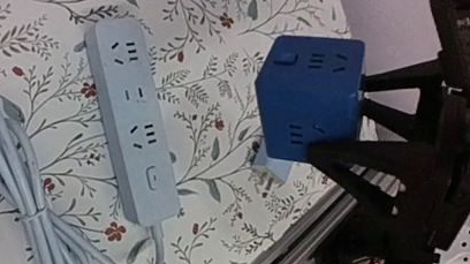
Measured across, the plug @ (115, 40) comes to 0.049 meters.
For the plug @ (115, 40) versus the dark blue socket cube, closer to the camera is the dark blue socket cube.
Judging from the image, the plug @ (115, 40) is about 0.172 meters long.
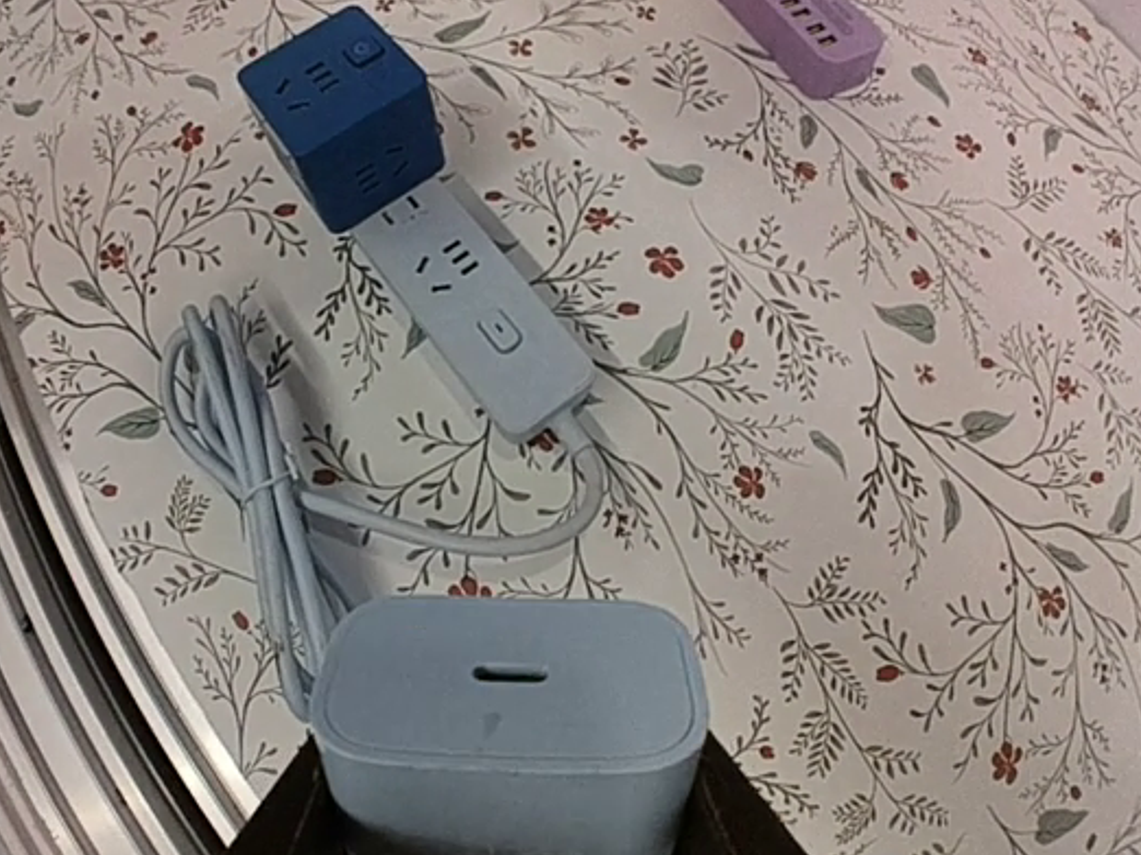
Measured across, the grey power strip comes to 0.044 meters.
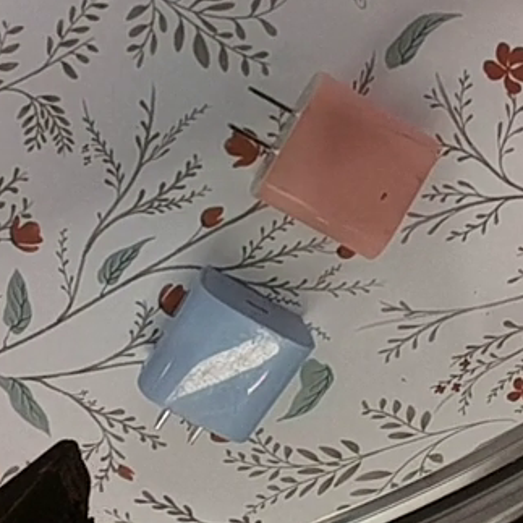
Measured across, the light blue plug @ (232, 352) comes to 0.041 meters.
